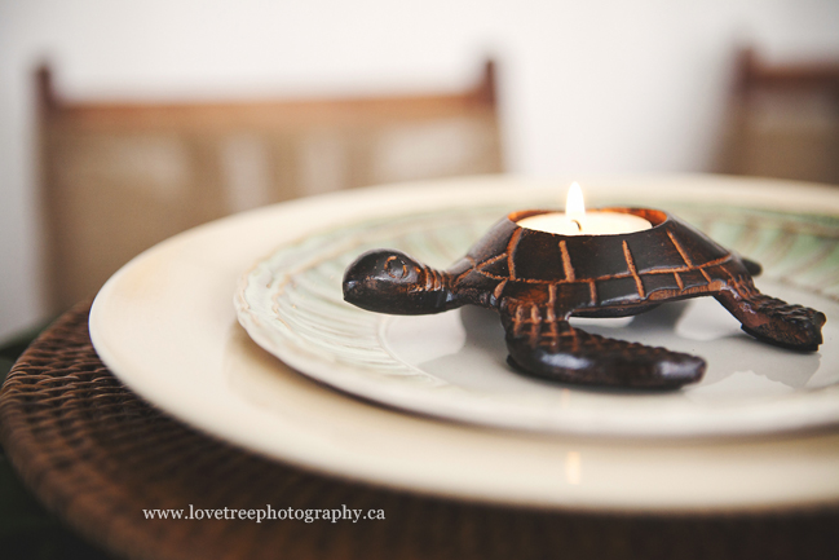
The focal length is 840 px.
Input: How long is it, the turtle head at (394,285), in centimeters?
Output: 3.1 cm.
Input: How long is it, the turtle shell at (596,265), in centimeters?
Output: 8.1 cm.
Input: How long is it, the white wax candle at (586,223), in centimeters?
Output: 4.2 cm.
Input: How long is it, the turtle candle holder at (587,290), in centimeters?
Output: 13.2 cm.
